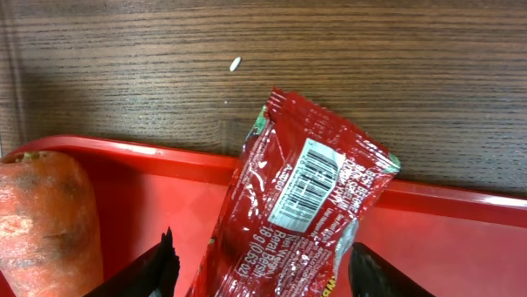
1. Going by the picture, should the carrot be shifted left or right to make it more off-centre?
left
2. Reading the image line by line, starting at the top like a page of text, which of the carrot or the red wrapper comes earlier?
the red wrapper
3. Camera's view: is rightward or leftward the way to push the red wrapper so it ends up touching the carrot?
leftward
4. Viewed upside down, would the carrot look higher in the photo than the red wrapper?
yes
